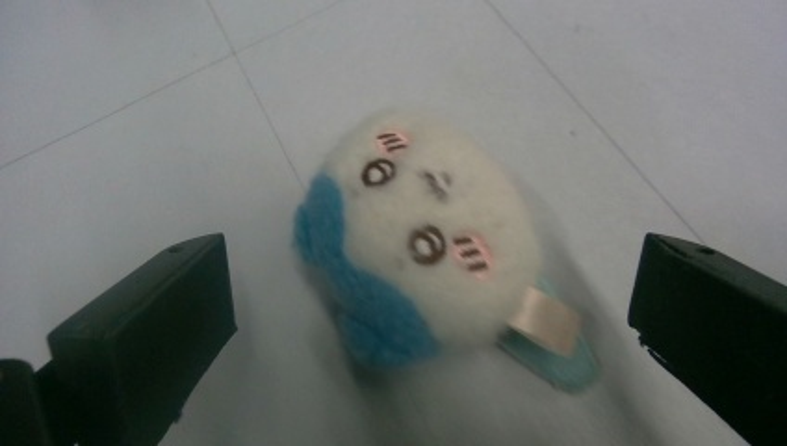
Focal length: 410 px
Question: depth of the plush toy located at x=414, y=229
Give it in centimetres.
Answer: Around 9 centimetres

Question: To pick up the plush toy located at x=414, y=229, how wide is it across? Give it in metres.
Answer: Around 0.05 metres

